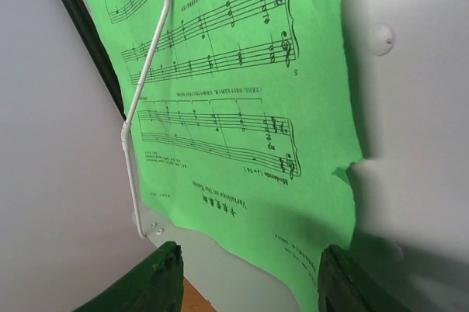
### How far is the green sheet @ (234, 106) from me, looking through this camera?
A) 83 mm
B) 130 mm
B

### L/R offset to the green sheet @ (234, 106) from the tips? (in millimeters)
Left: 8 mm.

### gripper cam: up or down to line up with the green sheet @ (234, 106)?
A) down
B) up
B

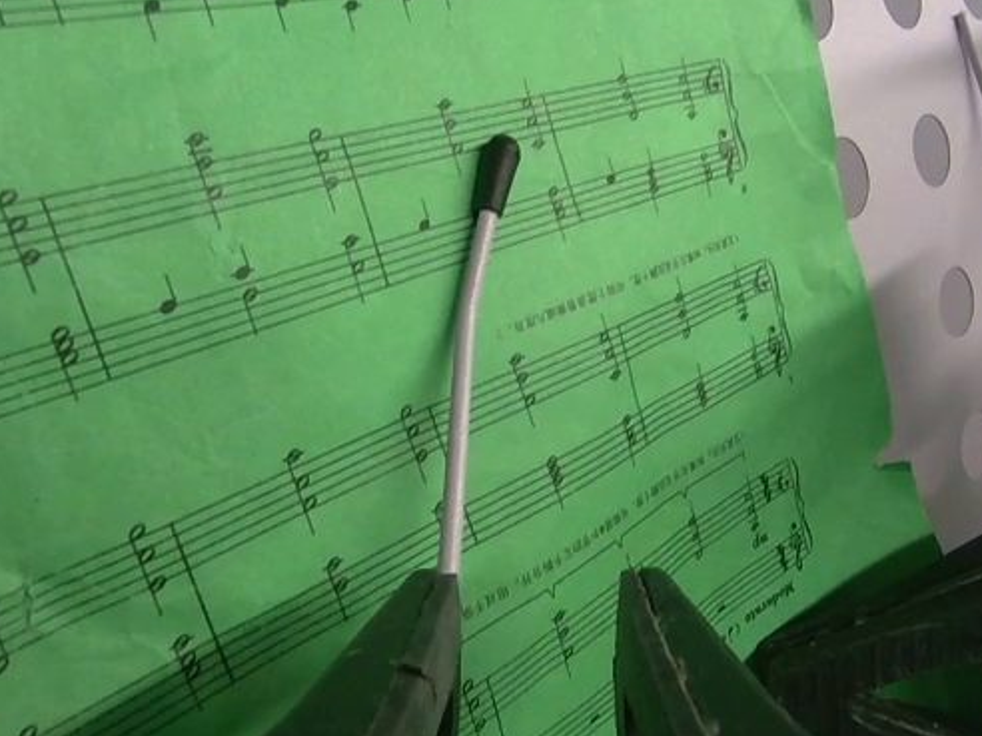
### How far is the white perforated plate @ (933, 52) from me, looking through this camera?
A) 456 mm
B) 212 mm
B

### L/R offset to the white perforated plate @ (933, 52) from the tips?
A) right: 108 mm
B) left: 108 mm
A

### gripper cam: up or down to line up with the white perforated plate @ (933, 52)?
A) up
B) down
A

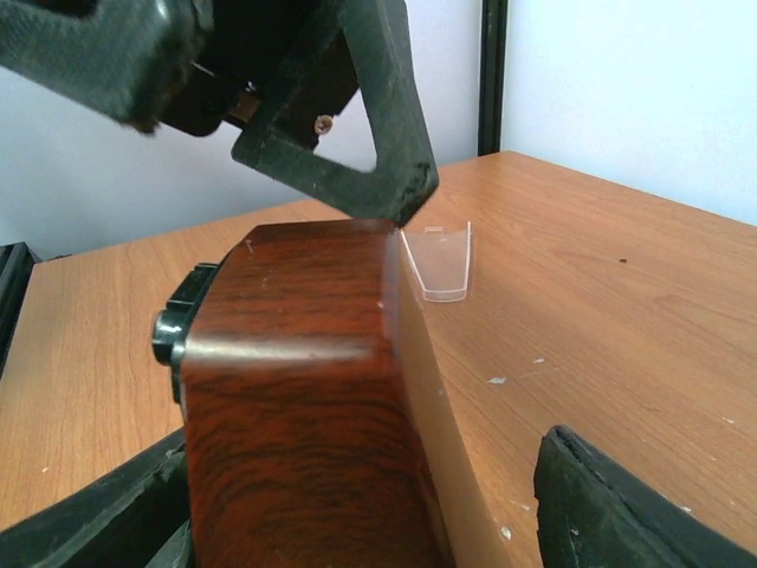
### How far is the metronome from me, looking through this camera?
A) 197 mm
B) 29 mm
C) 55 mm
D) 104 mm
C

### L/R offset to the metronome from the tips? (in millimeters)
Left: 11 mm.

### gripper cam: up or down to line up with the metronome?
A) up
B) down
A

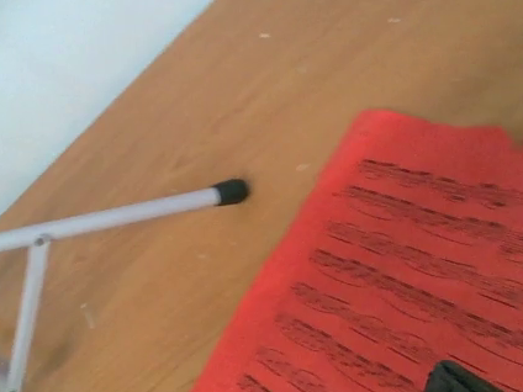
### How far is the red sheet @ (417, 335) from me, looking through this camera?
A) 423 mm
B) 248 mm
B

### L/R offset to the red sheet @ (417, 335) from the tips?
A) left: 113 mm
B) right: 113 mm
B

